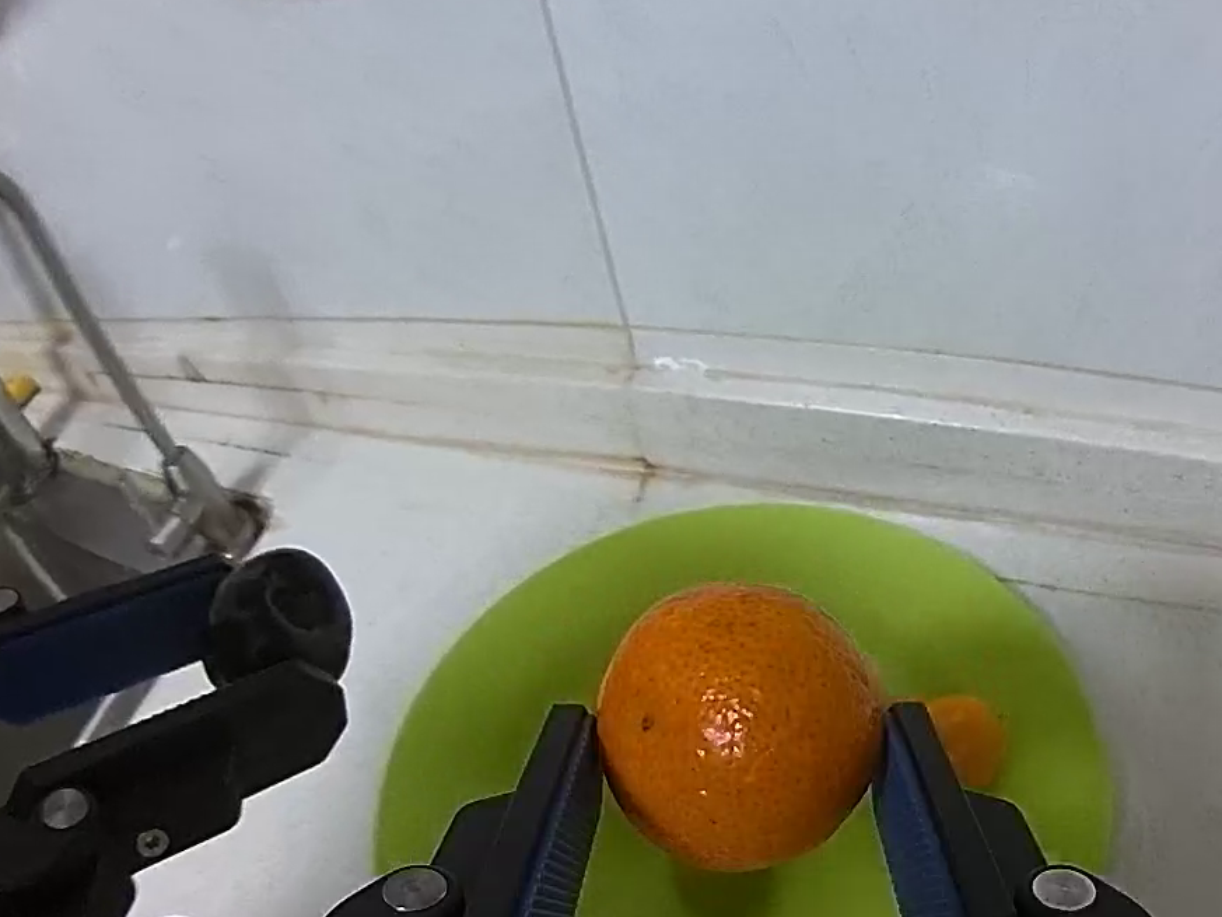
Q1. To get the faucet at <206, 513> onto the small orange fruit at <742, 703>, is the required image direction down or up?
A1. down

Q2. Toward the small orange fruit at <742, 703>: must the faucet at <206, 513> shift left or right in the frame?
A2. right

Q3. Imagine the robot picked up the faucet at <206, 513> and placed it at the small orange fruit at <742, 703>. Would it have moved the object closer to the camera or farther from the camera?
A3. closer

